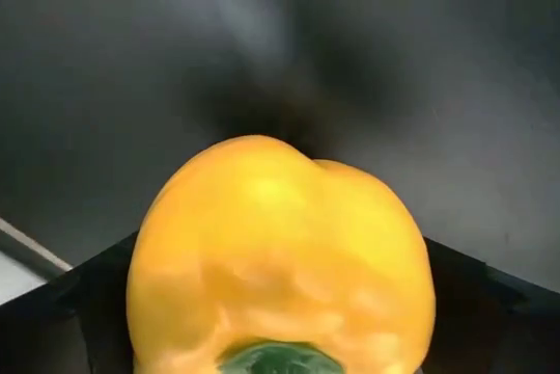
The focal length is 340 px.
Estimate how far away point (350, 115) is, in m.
0.141
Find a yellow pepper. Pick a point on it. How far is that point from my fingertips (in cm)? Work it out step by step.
Where the fingertips would meet: pixel (278, 242), depth ≈ 10.9 cm
Yellow pepper: pixel (281, 279), depth ≈ 6.4 cm
Forward = object depth - fingertip depth = 6.4 - 10.9 = -4.5 cm
Right of the fingertips ≈ -0.4 cm
Down from the fingertips ≈ 0.0 cm
Total distance = √(forward² + right² + down²) = √((-4.5)² + (-0.4)² + 0.0²) = 4.5 cm
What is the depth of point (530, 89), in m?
0.125
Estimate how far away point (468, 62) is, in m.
0.125
